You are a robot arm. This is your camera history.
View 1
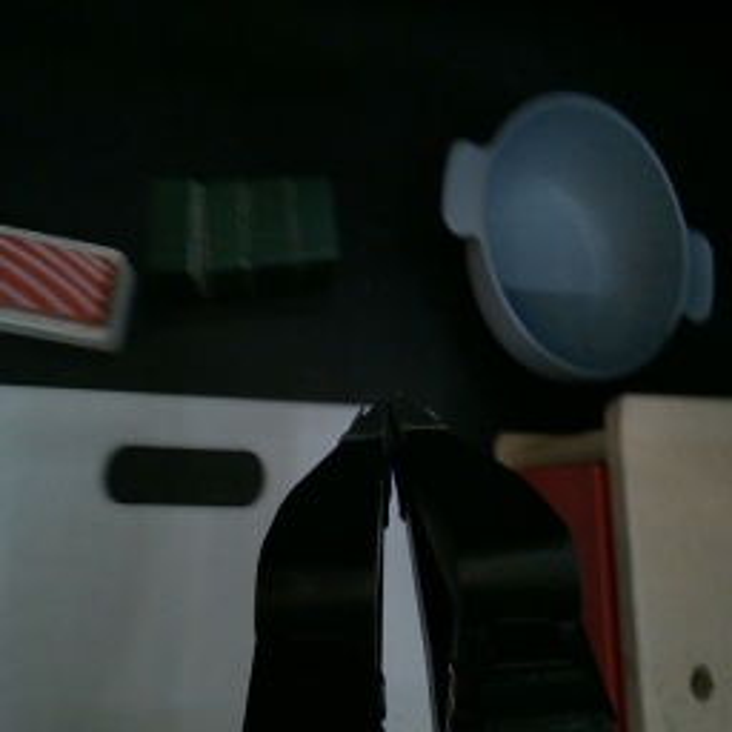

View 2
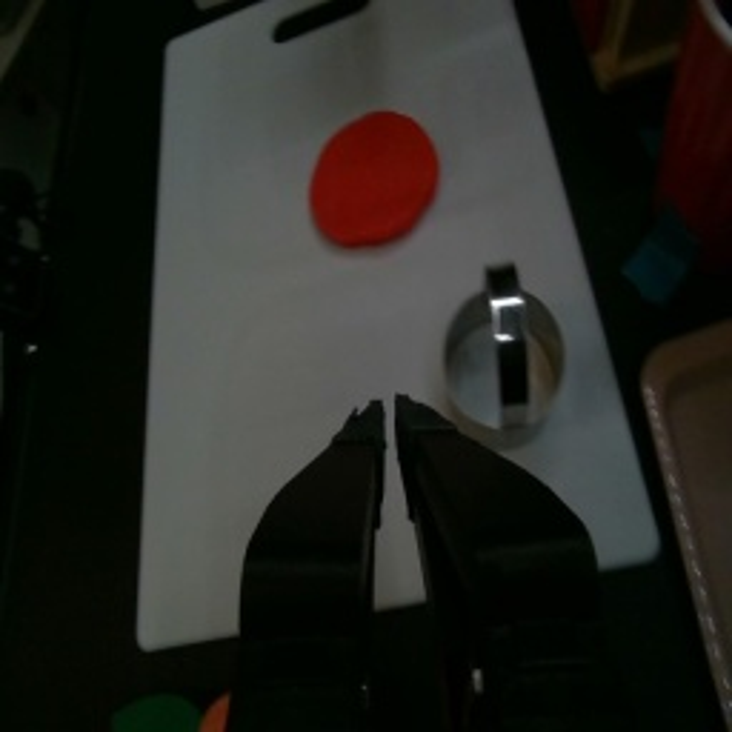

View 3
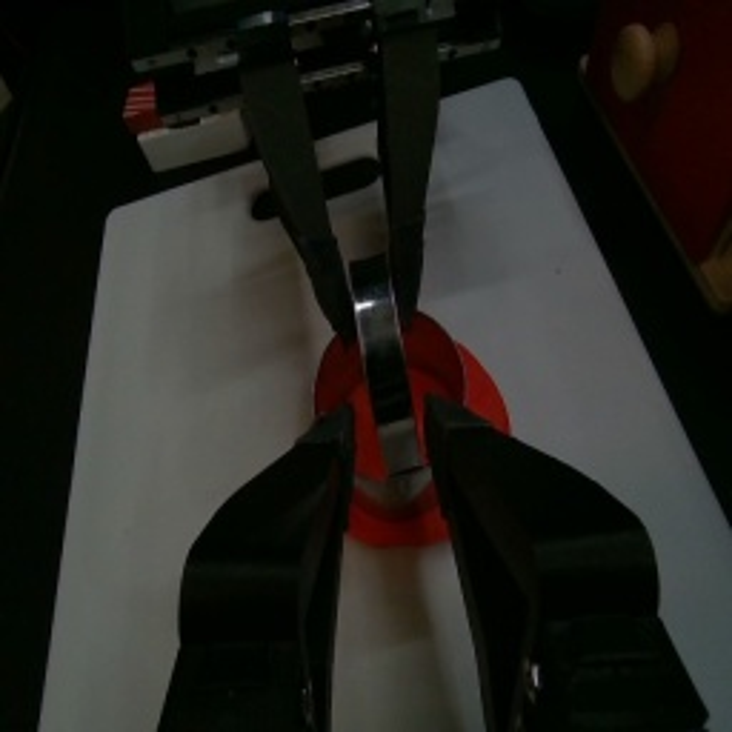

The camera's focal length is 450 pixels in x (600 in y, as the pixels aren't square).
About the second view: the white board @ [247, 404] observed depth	28cm
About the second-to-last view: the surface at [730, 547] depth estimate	21cm
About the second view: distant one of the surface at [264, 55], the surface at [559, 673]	the surface at [264, 55]
